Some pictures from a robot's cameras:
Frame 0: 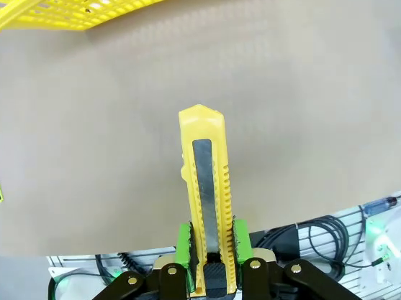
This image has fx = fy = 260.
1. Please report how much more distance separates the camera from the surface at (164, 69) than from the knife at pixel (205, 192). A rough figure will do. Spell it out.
Twenty centimetres
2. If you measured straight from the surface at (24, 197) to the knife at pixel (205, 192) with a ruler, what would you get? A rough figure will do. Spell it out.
Forty-two centimetres
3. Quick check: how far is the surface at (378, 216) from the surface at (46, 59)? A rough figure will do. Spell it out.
Seventy-two centimetres
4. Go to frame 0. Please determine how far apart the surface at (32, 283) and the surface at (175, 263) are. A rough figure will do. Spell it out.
Two hundred nineteen centimetres
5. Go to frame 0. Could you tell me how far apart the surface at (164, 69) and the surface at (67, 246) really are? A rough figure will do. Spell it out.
Thirty-five centimetres
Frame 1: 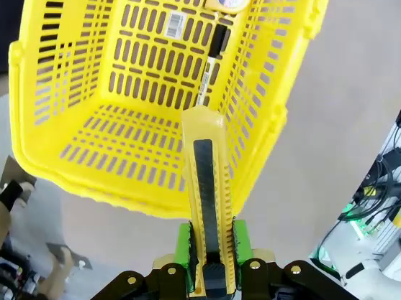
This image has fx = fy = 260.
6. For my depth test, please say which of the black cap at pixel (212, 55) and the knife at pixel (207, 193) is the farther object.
The black cap
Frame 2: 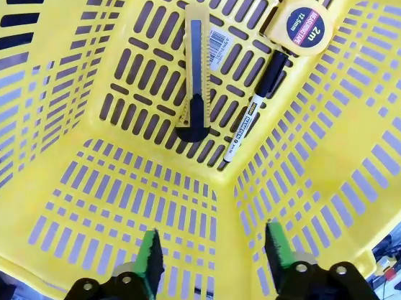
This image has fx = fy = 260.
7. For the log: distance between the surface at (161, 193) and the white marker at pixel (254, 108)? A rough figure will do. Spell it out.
Thirteen centimetres
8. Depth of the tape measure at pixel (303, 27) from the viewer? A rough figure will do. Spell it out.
Twenty-one centimetres
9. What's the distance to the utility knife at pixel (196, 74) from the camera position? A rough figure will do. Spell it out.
Twenty-five centimetres
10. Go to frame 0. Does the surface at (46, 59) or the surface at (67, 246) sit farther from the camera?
The surface at (67, 246)
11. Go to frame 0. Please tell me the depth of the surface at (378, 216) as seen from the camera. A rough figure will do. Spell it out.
Forty-eight centimetres
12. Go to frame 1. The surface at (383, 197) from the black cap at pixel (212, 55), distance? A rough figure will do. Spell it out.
Sixty-four centimetres
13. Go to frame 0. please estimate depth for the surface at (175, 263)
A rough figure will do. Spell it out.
Eleven centimetres
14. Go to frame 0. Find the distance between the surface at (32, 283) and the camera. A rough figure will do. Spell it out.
One hundred fifty-five centimetres
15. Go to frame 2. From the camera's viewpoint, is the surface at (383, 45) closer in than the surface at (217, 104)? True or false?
True
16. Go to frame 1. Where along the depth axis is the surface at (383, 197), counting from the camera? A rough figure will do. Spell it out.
Sixty-two centimetres
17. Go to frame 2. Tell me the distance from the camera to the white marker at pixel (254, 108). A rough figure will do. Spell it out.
Twenty-seven centimetres
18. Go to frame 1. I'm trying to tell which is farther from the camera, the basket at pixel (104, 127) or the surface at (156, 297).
The basket at pixel (104, 127)
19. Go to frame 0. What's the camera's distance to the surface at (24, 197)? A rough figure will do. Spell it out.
Thirty-nine centimetres
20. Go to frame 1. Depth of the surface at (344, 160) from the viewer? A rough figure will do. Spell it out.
Forty-five centimetres
